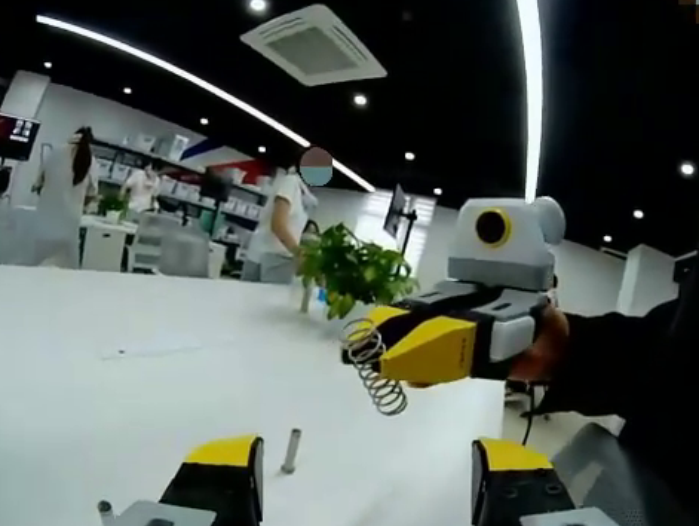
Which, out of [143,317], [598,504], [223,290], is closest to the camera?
[598,504]

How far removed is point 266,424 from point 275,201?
1422 mm

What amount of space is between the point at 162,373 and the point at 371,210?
590.7 centimetres

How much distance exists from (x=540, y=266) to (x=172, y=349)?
59.4 cm

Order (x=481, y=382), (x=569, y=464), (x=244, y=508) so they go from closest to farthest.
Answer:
(x=244, y=508) < (x=569, y=464) < (x=481, y=382)

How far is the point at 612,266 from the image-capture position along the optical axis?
396.7cm

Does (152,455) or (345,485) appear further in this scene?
(345,485)

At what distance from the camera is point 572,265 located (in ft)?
14.152

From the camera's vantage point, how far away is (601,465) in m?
0.185

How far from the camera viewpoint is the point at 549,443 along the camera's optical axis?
6.832 ft

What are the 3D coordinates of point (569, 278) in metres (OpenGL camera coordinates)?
(3.615, -0.171, -4.269)

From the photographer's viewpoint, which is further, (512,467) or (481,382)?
(481,382)

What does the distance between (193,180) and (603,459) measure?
234.33 inches

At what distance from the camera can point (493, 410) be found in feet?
2.042

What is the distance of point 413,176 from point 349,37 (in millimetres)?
3819

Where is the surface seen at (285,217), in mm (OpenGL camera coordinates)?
(-336, 241, -1620)

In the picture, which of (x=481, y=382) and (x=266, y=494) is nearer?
(x=266, y=494)

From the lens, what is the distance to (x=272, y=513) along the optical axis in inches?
8.83

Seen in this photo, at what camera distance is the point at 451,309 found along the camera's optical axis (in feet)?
0.632

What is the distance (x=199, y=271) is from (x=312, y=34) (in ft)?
7.044

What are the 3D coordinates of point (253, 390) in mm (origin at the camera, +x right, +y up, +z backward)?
(-163, -205, -471)

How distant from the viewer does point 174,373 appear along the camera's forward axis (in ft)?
1.417

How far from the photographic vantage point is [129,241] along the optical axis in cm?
252.3
